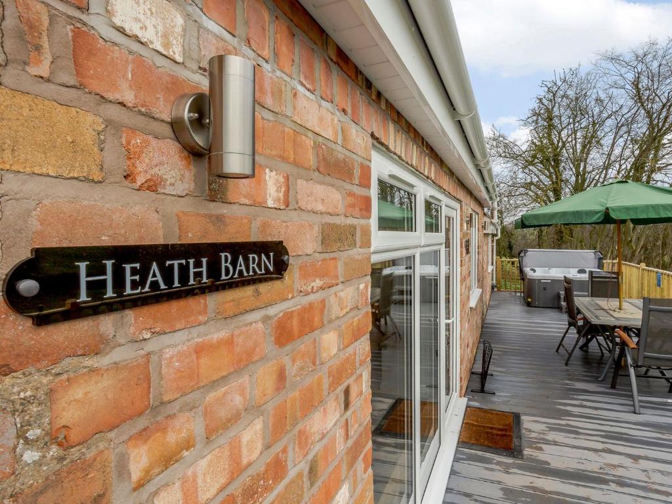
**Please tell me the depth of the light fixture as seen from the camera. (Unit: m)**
0.810 m

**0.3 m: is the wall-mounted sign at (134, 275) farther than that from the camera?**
Yes

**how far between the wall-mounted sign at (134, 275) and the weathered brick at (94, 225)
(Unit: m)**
0.092 m

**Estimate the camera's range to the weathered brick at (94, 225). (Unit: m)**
0.705 m

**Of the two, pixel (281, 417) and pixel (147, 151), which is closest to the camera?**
Pixel (147, 151)

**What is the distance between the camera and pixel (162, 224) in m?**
0.791 m

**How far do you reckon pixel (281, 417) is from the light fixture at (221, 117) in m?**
0.641 m

